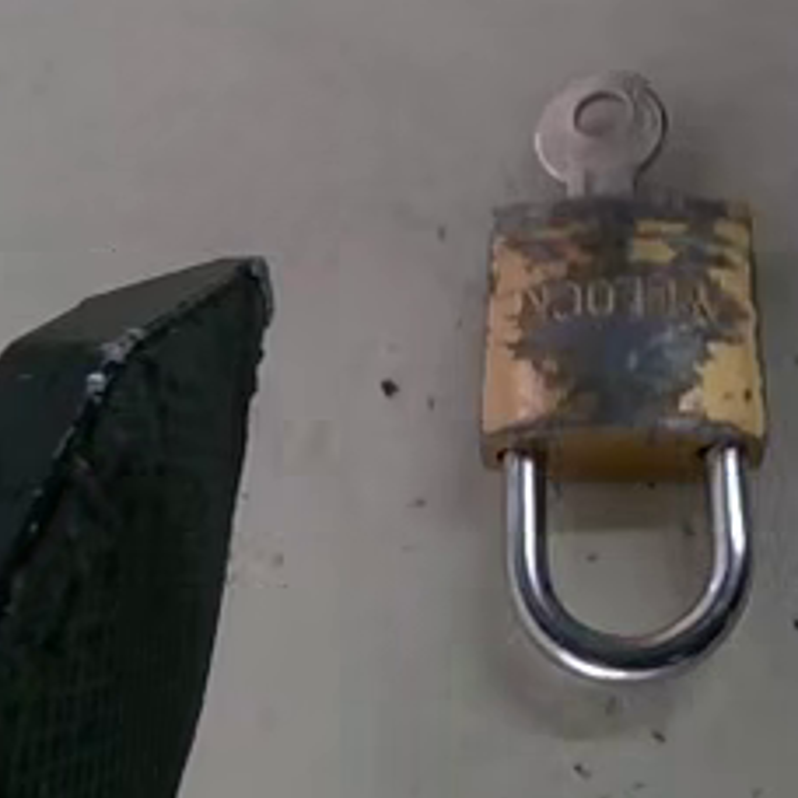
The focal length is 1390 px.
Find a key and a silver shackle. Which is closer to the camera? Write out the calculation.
Key: pixel (600, 124), depth ≈ 13.6 cm
Silver shackle: pixel (628, 582), depth ≈ 11.2 cm
Comparison: 11.2 < 13.6
Closer to the camera: silver shackle
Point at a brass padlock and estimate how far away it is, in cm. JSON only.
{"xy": [628, 344], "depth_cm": 11.5}
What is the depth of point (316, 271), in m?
0.13
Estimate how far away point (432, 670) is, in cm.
10.9
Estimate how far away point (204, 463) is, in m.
0.09
